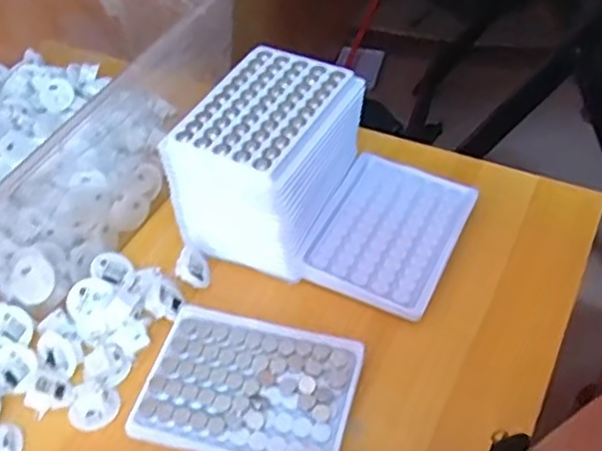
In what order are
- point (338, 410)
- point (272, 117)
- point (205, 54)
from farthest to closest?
point (205, 54) > point (272, 117) > point (338, 410)

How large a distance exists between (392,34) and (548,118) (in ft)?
1.238

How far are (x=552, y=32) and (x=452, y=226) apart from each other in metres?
0.999

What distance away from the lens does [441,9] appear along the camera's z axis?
1.425 metres

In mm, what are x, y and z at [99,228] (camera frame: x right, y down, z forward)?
(-153, 3, 494)

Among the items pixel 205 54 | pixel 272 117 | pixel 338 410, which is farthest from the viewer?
pixel 205 54

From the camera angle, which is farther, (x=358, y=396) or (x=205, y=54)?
(x=205, y=54)

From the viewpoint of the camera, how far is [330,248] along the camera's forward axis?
18.91 inches

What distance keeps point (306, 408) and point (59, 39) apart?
503 millimetres

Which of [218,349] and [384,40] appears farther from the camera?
[384,40]

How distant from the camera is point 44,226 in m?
0.502

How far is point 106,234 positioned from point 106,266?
3.0 centimetres

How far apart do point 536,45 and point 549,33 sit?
0.048m

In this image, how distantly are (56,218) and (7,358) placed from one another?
4.80 inches

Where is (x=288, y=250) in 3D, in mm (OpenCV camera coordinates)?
(-9, 18, 460)

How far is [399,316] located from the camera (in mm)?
452

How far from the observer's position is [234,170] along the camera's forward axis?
0.424 m

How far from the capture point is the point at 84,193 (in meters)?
0.529

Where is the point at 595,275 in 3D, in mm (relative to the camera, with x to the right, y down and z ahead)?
(448, 77, 1032)

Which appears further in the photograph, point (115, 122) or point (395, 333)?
point (115, 122)

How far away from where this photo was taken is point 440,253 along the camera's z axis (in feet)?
1.570

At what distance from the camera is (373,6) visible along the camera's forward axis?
1436 millimetres

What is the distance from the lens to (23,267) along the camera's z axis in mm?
449
